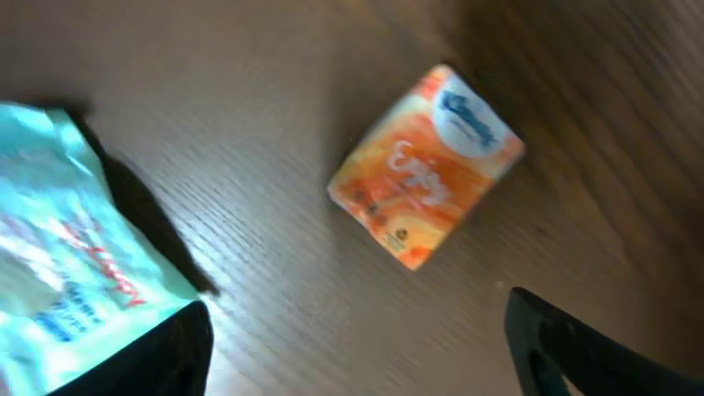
Q1. What's the depth to the table at (276, 132)? Give it in cm.
A1. roughly 16.7 cm

Q2. What's the depth to the teal packet at (66, 235)? Give it in cm.
A2. roughly 14.4 cm

Q3. What's the depth to the orange tissue pack at (428, 196)? Give it in cm.
A3. roughly 15.0 cm

Q4. What's the depth to the point at (488, 304)? Give it in cm.
A4. roughly 18.9 cm

